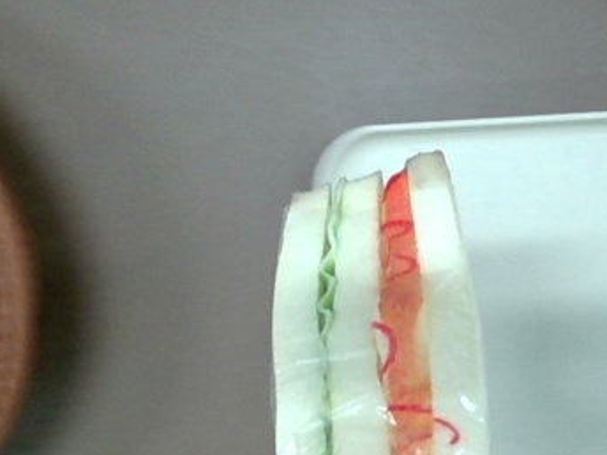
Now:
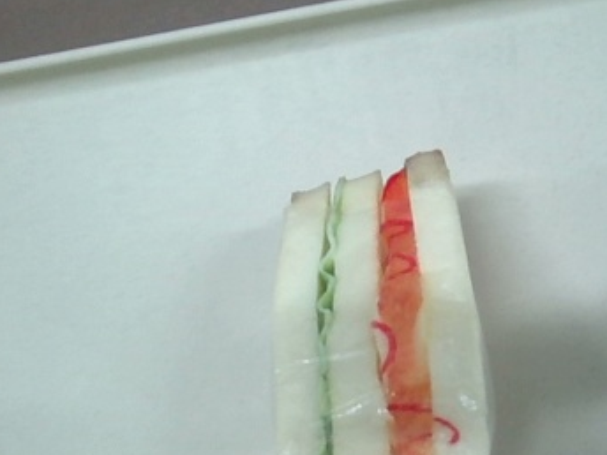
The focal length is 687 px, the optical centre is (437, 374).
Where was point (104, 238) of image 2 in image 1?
[480, 231]
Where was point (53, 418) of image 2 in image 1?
hidden
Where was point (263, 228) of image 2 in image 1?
[584, 236]
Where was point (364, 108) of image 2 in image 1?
out of view
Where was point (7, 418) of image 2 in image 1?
hidden
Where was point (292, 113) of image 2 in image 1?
out of view
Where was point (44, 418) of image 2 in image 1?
hidden
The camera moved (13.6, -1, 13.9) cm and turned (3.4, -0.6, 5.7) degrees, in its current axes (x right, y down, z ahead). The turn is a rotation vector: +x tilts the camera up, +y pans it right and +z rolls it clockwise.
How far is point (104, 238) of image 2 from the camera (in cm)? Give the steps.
Same point in image 1: (480, 231)
Lens distortion: small
Corrected for the turn = (480, 231) rotated by (-3.4, 0.6, -5.7) degrees = (474, 269)
Parallax in x = 474 - 104 = 370 px
Pixels from centre = 474 - 437 = 37 px
Depth = (focal length * move right - pixels from centre * move ahead) / parallax = (687 * 13.6 - 37 * 13.9) / 370 = (9343.2 - 514.3) / 370 = 8828.9 / 370 = 23.9 cm
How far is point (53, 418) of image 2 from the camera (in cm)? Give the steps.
Same point in image 1: hidden, so can't triangulate
Depth by eye ≈ 25.2 cm
